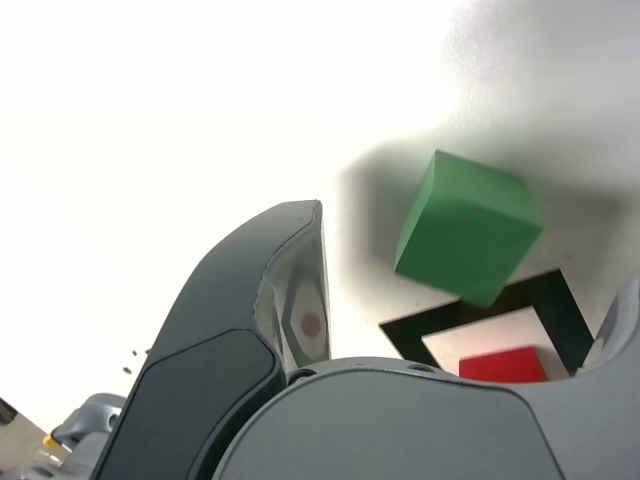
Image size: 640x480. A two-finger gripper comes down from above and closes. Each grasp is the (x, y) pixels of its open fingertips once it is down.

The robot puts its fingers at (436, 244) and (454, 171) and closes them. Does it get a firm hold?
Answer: No

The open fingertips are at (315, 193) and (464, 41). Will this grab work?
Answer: No

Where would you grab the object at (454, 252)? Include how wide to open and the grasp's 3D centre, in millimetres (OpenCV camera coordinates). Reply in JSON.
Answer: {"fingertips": [[353, 228], [555, 254]], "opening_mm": 85, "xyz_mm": [58, 0, 170]}

